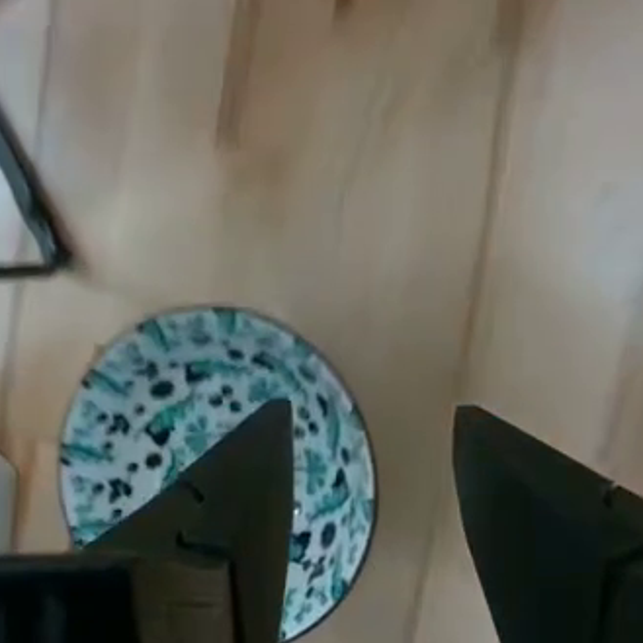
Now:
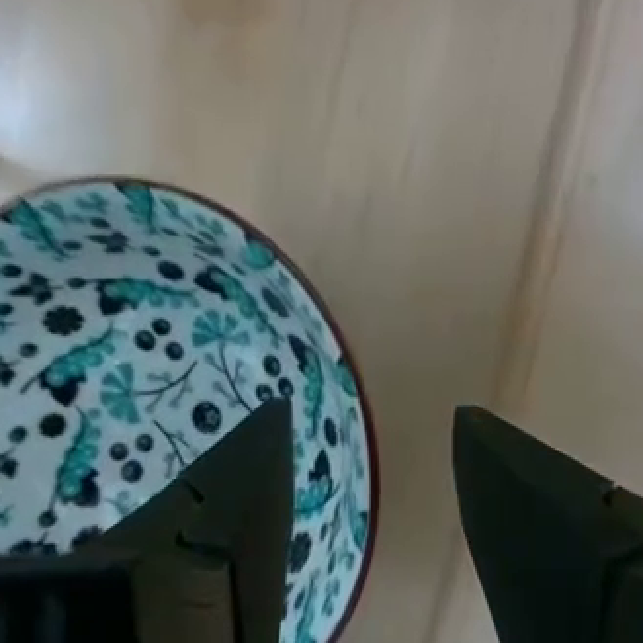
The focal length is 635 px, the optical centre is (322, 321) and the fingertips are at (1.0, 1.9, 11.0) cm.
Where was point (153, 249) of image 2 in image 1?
[226, 342]
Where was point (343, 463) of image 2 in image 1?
[355, 474]
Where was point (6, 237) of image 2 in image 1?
[139, 341]
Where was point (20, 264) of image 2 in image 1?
[143, 356]
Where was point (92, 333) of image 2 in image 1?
[180, 397]
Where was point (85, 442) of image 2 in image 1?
[174, 471]
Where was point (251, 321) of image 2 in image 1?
[289, 385]
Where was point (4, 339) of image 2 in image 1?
[127, 403]
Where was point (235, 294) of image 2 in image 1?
[279, 368]
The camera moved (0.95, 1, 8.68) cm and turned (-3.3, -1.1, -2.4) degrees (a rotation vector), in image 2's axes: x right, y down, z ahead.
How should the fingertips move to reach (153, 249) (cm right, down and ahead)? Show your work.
Match in image 1: (226, 342)
Lens distortion: small
With the camera's turn undone = (226, 342) rotated by (3.3, 1.1, 2.4) degrees = (238, 302)
Shift in x = 238 − 153 = 85 px
Pixels from centre = 238 − 322 = -84 px
Depth = (focal length × move right − pixels from centre × move ahead) ÷ shift = (635 × 0.95 − (-84) × 8.68) ÷ 85 = (603.25 − (-729.12)) ÷ 85 = 1332.37 ÷ 85 = 15.7 cm
Right of the camera = (x − centre x) × depth ÷ focal length = (153 − 322) × 15.7 ÷ 635 = -4.2 cm
Down from the camera = (y − centre y) × depth ÷ focal length = (249 − 321) × 15.7 ÷ 635 = -1.8 cm
From the fingertips = (right, down, depth) − fingertips = (-4.2, -1.8, 15.7) − (1.0, 1.9, 11.0) = (-5.2, -3.7, 4.7) cm
Between the fingers? no
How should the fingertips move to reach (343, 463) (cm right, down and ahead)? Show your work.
Match in image 1: (355, 474)
Lens distortion: small
With the camera's turn undone = (355, 474) rotated by (3.3, 1.1, 2.4) degrees = (361, 437)
Shift in y = 437 − 463 = -26 px
Pixels from centre = 437 − 321 = 116 px
Depth = (focal length × move down − pixels from centre × move ahead) ÷ shift = (635 × 1 − 116 × 8.68) ÷ (-26) = (635 − 1006.88) ÷ (-26) = -371.88 ÷ (-26) = 14.3 cm
Right of the camera = (x − centre x) × depth ÷ focal length = (343 − 322) × 14.3 ÷ 635 = 0.5 cm
Down from the camera = (y − centre y) × depth ÷ focal length = (463 − 321) × 14.3 ÷ 635 = 3.2 cm
From the fingertips = (right, down, depth) − fingertips = (0.5, 3.2, 14.3) − (1.0, 1.9, 11.0) = (-0.5, 1.3, 3.3) cm
Between the fingers? no
